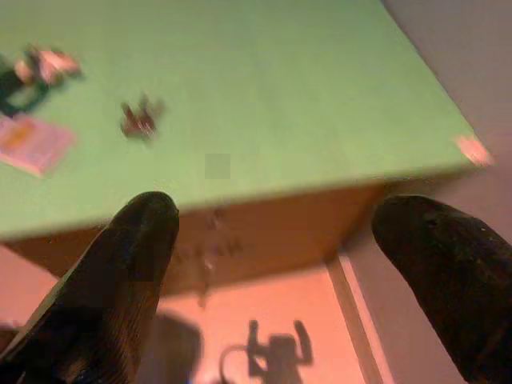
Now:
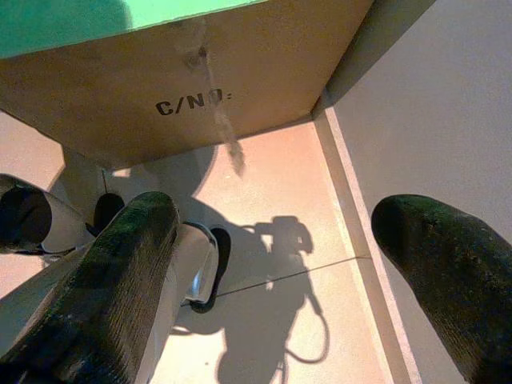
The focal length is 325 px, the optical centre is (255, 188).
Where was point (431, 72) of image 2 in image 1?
hidden
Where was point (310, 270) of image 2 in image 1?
out of view
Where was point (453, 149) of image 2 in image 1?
hidden
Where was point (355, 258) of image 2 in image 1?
out of view
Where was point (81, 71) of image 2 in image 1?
hidden
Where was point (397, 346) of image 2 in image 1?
out of view
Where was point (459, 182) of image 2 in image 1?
out of view
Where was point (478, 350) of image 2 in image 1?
on the gripper
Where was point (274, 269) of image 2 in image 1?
out of view
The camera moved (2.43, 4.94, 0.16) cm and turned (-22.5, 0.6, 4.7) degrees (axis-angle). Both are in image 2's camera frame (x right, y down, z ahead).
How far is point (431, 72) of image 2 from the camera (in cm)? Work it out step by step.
In image 1: hidden, so can't triangulate
Depth ≈ 38.7 cm
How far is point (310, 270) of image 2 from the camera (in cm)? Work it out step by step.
In image 1: out of view, so can't triangulate
Depth ≈ 69.4 cm
